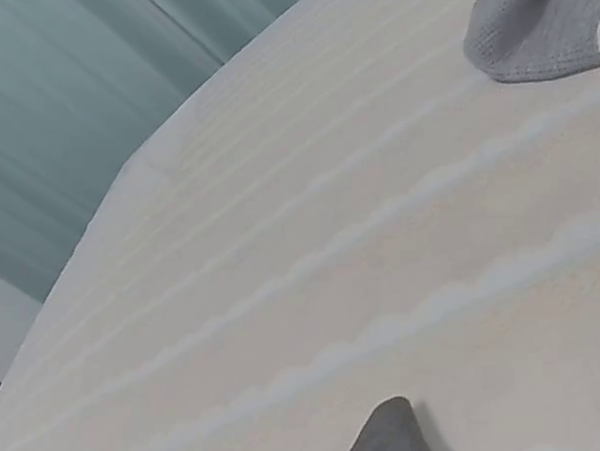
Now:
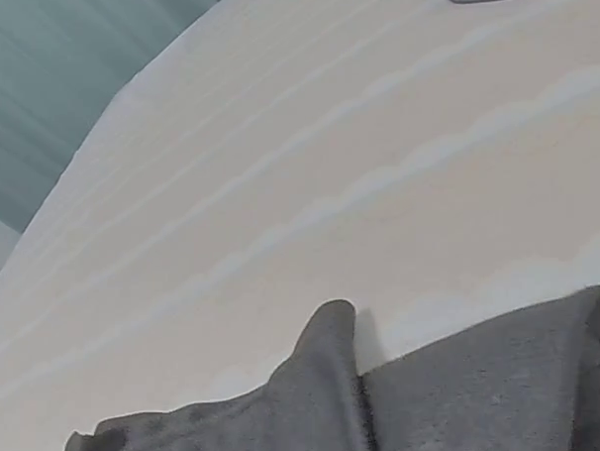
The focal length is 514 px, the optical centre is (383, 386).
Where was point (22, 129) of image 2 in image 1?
[33, 199]
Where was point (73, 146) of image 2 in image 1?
[85, 213]
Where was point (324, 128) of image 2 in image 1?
[376, 226]
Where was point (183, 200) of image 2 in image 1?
[221, 297]
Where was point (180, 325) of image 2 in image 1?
[242, 449]
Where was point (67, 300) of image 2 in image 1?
[101, 397]
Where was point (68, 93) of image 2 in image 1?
[77, 162]
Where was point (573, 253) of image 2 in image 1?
out of view
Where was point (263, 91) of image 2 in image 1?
[294, 175]
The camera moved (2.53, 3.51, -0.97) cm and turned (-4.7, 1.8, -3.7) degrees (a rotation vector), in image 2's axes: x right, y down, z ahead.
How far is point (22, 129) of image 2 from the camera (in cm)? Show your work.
Match in image 1: (33, 199)
Lens distortion: too large to triangulate
Depth ≈ 164.1 cm
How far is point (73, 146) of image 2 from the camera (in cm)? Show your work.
Match in image 1: (85, 213)
Lens distortion: too large to triangulate
Depth ≈ 172.7 cm
